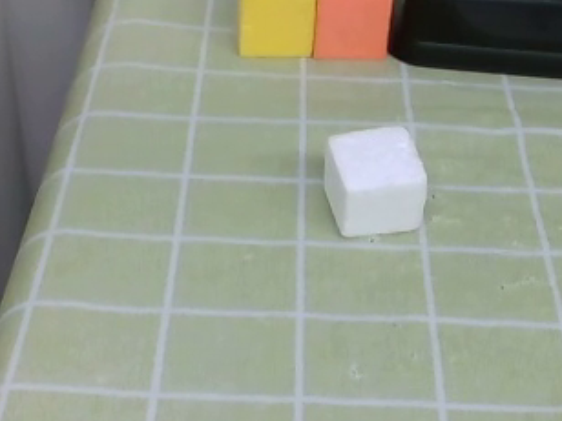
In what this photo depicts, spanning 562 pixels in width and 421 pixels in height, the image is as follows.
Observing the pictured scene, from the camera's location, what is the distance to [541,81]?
55.0 cm

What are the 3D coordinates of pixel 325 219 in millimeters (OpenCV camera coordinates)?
(19, 4, 459)

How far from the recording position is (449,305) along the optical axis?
0.42 meters

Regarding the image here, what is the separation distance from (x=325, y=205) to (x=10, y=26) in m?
0.50

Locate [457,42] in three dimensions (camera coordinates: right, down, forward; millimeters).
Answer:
(87, -83, 548)

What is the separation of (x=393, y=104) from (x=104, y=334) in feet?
0.65

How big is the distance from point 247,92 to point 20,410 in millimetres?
213

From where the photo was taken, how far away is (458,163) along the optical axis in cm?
49.4

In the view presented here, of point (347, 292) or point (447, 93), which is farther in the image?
point (447, 93)

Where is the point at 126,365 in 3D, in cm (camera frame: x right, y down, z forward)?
(-5.5, 5.5, 39.0)

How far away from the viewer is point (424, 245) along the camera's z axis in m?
0.45

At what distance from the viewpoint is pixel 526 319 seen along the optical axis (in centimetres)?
41.7

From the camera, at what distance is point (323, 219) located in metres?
0.46

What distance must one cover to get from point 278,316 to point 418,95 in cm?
16.9

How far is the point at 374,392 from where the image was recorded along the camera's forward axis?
0.38 metres

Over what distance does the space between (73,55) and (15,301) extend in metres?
0.51

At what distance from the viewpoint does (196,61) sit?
54.9 centimetres

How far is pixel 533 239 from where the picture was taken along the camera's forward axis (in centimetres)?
45.5

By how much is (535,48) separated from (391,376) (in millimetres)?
225

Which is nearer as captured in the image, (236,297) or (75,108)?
(236,297)
